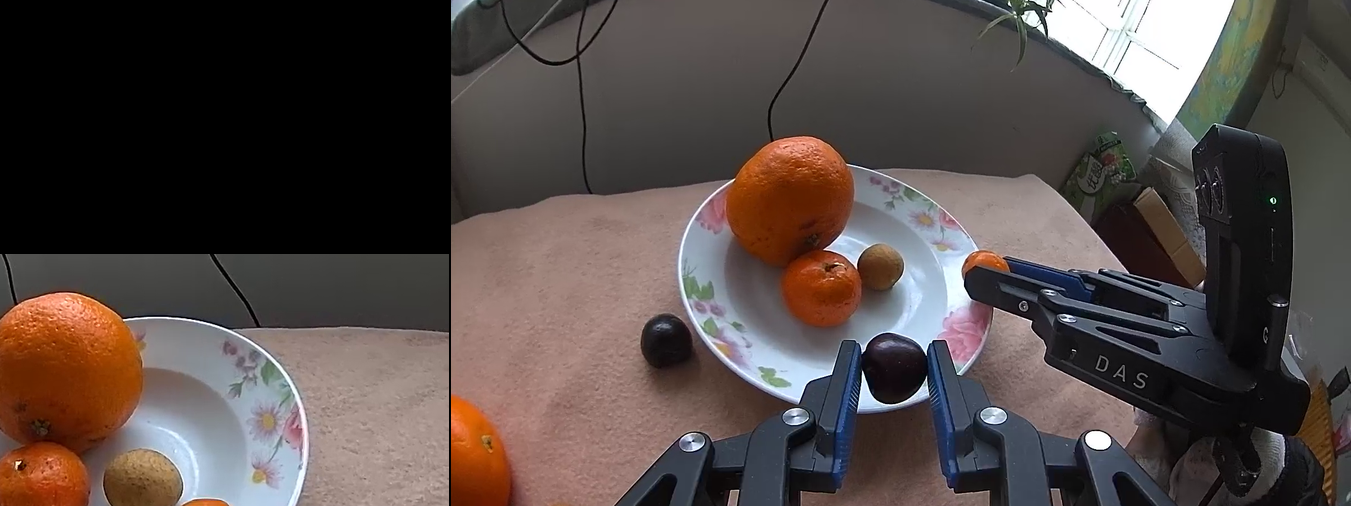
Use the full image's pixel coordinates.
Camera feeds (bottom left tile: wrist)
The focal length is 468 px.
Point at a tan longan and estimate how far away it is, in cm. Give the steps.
Pixel: (141, 484)
Endpoints: (104, 491), (180, 474)
Size in the image = sqrt((180 - 104)^2 + (491 - 474)^2) = 78 px
True size: about 3.0 cm
Distance from the camera = focal length * true size / size in the image = 468 * 3.0 / 78 = 18.0 cm
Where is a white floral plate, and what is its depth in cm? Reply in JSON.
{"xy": [272, 399], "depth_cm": 18.7}
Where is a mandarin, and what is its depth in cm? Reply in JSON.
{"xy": [40, 489], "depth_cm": 16.6}
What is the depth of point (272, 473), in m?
0.162
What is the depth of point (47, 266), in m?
0.423
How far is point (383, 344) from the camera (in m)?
0.240
